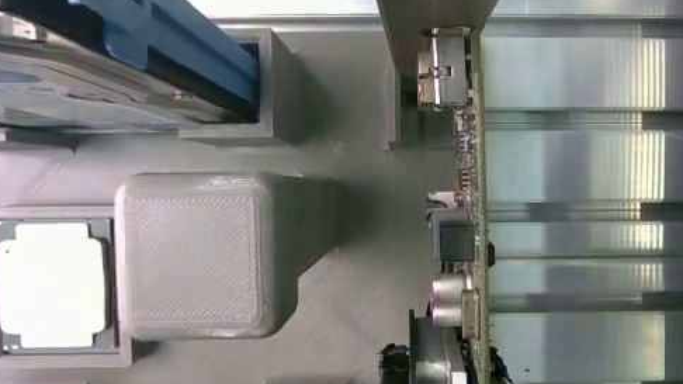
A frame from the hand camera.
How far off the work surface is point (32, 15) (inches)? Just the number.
5.8
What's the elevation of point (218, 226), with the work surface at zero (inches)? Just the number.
5.6
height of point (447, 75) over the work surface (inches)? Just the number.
4.8
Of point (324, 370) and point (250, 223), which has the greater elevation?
point (250, 223)
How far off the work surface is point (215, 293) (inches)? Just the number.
5.6
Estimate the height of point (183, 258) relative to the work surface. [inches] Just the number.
5.6
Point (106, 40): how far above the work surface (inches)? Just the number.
5.1
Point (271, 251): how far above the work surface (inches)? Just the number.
5.5
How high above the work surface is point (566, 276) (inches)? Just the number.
0.0
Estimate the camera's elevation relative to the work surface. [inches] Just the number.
9.2
